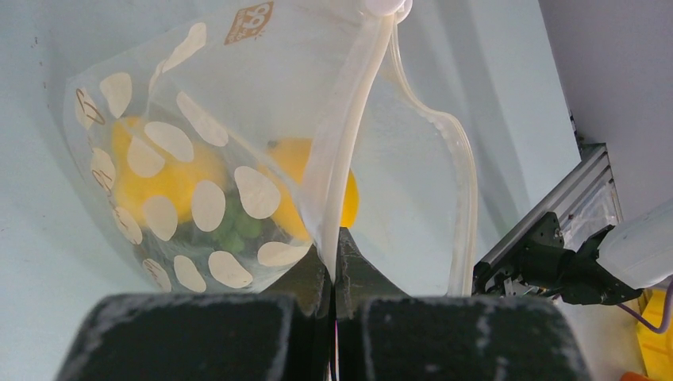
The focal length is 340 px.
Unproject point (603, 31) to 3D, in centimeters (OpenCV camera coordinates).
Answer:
(43.1, -26.0, 55.0)

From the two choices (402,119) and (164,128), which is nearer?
(164,128)

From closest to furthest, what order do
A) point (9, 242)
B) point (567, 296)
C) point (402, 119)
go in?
point (9, 242), point (402, 119), point (567, 296)

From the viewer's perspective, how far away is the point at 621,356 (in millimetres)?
698

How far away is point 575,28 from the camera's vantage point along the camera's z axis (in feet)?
1.890

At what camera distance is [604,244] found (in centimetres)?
39.8

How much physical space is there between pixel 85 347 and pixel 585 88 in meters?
0.775

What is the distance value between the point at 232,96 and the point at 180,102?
4.8 centimetres

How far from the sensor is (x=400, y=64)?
39.7 cm

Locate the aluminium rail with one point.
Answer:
[564, 191]

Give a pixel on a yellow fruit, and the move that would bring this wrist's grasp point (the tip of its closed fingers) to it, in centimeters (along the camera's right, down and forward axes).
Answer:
(159, 171), offset (-13.1, -3.3, 10.2)

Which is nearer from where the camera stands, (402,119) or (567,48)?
(402,119)

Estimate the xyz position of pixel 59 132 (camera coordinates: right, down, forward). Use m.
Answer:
(-0.207, -0.044, 0.250)

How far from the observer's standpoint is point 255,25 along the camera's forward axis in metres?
0.319

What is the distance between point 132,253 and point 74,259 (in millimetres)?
38

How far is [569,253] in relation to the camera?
46.3 centimetres

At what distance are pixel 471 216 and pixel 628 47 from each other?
0.392 m

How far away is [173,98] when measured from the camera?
27.4 cm

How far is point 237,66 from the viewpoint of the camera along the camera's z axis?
1.024ft
